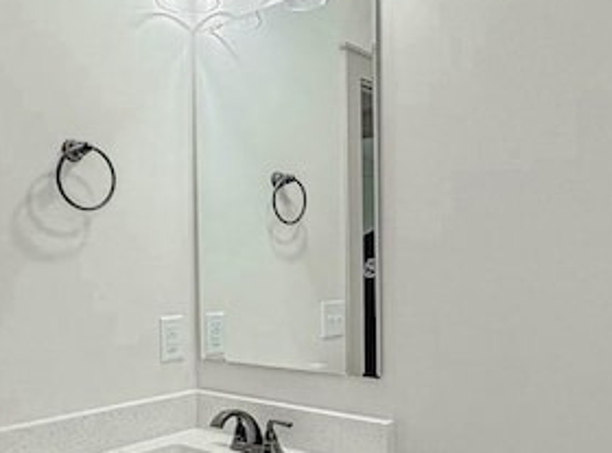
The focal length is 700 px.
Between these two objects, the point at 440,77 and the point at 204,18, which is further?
the point at 204,18

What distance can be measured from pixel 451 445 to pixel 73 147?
1.05 metres

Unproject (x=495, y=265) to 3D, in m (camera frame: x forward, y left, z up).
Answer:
(1.32, -0.36, -0.08)

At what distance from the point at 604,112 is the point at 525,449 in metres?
0.63

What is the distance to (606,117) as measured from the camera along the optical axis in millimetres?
1198

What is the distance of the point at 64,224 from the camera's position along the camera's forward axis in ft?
5.26

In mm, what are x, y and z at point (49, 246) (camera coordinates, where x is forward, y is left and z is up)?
(1573, 571, -47)

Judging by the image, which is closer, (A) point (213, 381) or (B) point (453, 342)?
(B) point (453, 342)

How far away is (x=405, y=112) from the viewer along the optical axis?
148cm

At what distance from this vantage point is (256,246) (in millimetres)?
1758

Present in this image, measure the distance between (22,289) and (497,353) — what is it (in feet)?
3.30

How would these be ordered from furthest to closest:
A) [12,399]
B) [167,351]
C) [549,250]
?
1. [167,351]
2. [12,399]
3. [549,250]

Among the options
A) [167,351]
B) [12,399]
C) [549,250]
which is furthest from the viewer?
[167,351]

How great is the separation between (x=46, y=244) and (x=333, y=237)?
0.64 meters

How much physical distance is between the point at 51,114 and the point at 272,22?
1.85 feet

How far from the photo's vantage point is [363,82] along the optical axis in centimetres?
154

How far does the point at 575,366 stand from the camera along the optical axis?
1.21 m

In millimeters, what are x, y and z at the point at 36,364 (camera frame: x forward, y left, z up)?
(1532, 592, -306)

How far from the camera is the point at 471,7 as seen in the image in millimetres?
1386

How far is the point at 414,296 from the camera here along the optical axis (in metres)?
1.44

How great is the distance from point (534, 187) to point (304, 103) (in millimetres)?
611

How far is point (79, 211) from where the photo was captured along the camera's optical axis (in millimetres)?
1636
